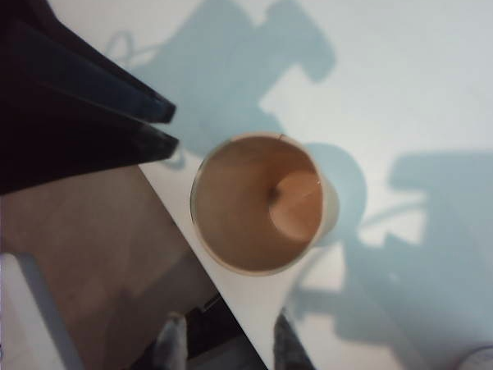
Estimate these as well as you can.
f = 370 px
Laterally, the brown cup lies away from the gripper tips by 0.3 cm right.
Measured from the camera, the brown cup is 28.1 cm away.
